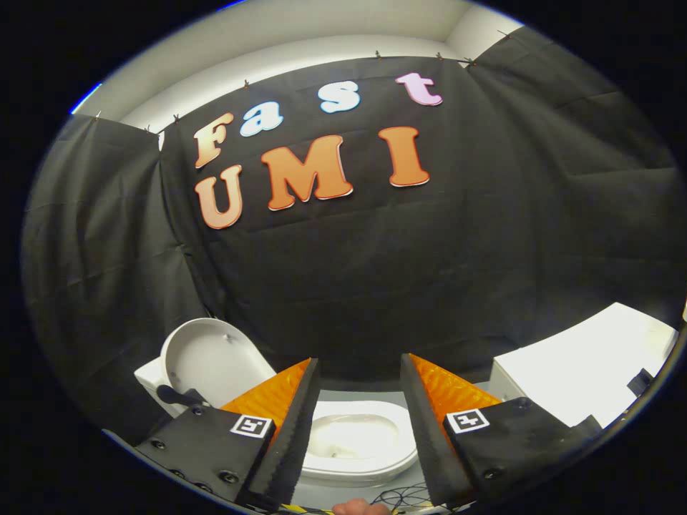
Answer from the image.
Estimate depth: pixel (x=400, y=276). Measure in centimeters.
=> Approximately 105.3cm.
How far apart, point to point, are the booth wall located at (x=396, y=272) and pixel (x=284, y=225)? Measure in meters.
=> ~0.600m
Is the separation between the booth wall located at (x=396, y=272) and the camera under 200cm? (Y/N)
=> Y
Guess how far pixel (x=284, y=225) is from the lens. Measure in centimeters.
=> Depth: 110.4cm.
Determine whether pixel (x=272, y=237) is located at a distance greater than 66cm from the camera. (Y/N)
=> Y
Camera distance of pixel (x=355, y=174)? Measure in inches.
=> Depth: 38.3in.
